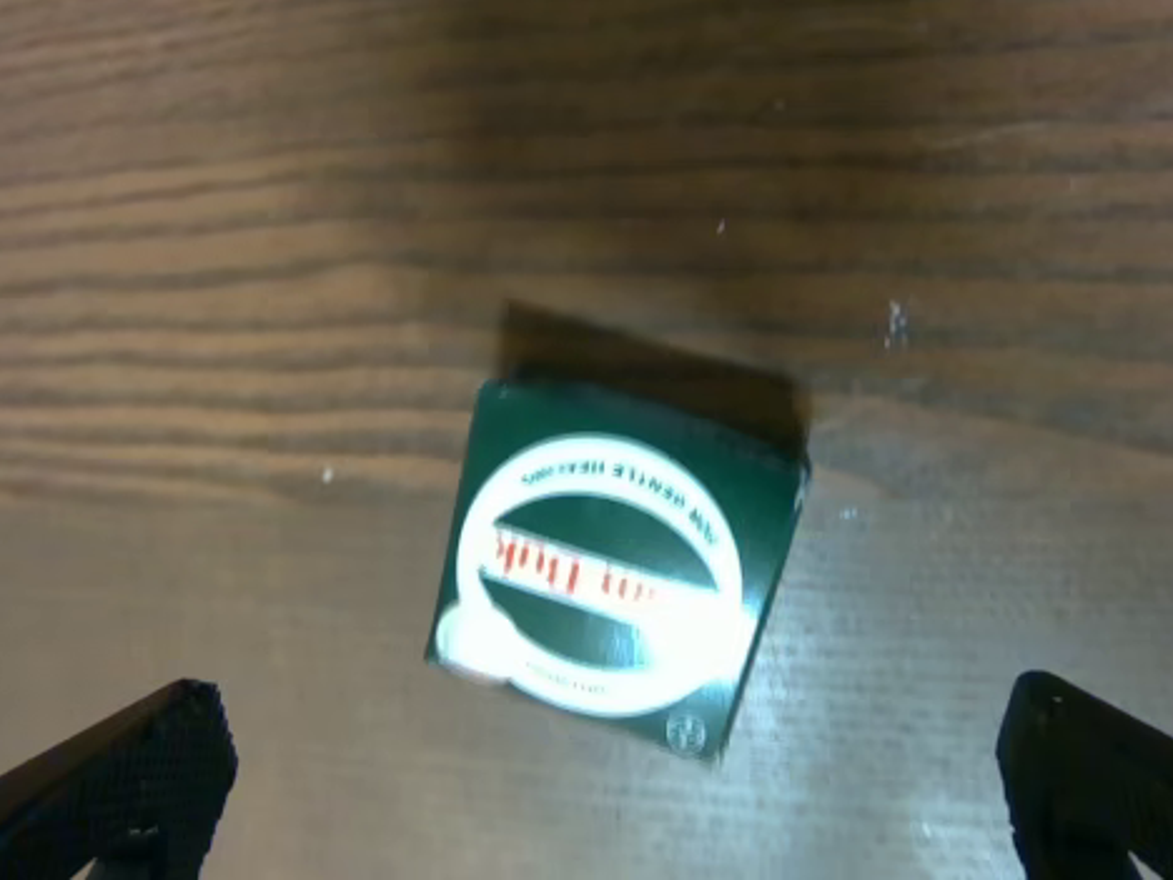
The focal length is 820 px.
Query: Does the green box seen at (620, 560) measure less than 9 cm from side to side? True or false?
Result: True.
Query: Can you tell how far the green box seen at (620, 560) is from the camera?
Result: About 15.5 cm.
